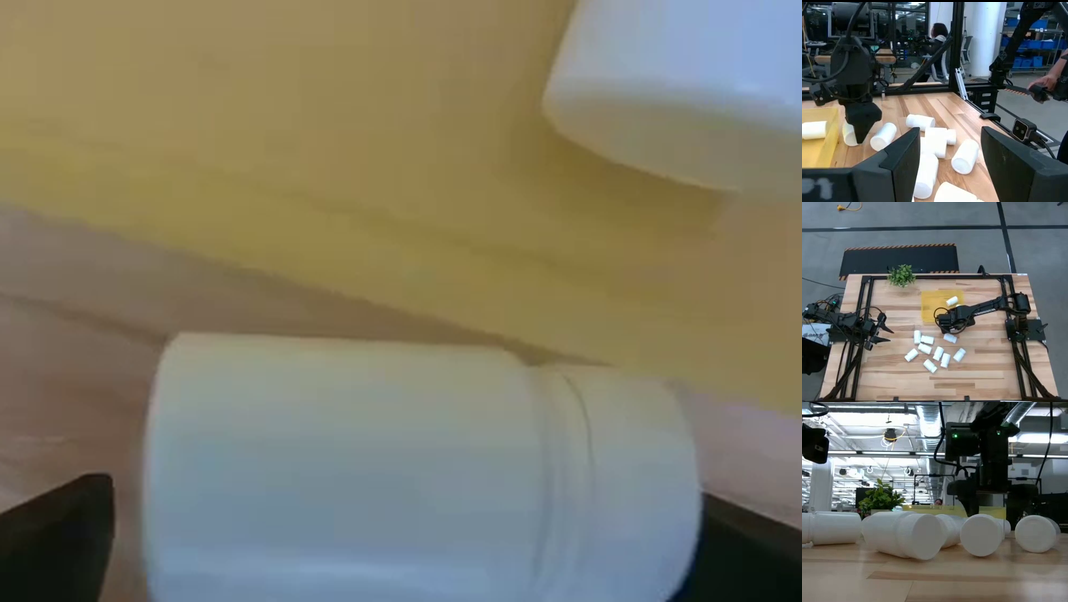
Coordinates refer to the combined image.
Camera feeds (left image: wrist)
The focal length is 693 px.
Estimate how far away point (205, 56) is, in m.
0.108
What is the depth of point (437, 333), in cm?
11.9
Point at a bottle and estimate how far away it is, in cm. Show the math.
Position in the image: (418, 484)
Edges: (144, 473), (701, 494)
Size in the image = √((701 - 144)² + (494 - 473)²) = 557 px
Actual size ≈ 7.0 cm
Distance = focal length × actual size / size in the image = 693 × 7.0 / 557 = 8.7 cm
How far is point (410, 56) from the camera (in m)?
0.108
